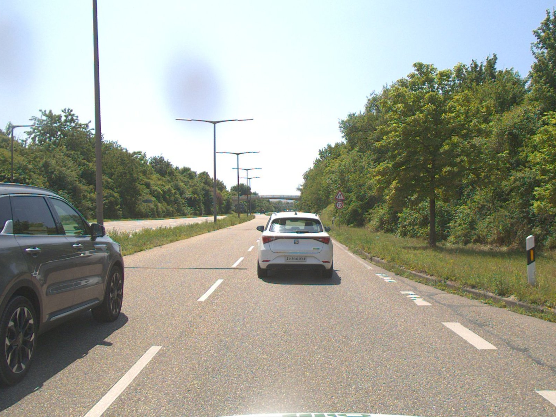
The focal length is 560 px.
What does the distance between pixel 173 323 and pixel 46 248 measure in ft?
8.71

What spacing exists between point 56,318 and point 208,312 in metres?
2.51

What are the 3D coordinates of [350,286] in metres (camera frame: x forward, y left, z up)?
(11.49, -1.49, -1.54)

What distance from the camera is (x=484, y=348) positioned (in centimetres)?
627

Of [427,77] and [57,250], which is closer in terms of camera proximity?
[57,250]

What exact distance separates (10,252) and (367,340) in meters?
3.94

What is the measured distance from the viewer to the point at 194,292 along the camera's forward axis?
10.7 metres

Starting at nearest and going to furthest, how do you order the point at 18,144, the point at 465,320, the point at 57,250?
the point at 57,250, the point at 465,320, the point at 18,144

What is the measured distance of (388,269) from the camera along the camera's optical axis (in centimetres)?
1470

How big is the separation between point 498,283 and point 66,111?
79986 millimetres

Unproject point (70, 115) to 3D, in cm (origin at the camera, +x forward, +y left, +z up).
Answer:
(7966, 2908, 1248)

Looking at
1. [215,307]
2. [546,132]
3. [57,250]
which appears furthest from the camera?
[546,132]

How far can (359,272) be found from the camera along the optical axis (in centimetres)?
1397

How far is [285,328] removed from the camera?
289 inches

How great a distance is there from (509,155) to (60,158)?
5585 centimetres

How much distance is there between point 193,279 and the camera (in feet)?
41.0

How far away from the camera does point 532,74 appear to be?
26.8 meters

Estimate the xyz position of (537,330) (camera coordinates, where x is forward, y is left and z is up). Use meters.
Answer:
(7.19, -3.36, -1.51)

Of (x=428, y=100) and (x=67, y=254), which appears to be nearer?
(x=67, y=254)

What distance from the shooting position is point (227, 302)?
9329mm

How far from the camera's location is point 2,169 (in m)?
52.5

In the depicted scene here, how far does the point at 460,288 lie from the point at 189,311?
17.0ft
